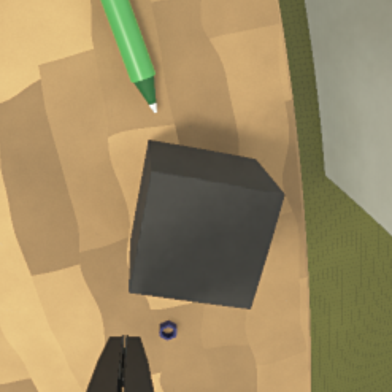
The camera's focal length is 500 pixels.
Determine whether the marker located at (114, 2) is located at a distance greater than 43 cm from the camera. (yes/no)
No
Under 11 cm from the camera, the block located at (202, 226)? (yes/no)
No
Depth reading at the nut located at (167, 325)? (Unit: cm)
27.1 cm
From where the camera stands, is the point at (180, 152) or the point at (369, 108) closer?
The point at (180, 152)
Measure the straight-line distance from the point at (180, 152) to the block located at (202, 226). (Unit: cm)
4.3 cm
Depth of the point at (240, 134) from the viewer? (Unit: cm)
24.5 cm
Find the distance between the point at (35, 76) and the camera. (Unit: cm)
22.4 cm
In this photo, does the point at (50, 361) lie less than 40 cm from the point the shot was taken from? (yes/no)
Yes
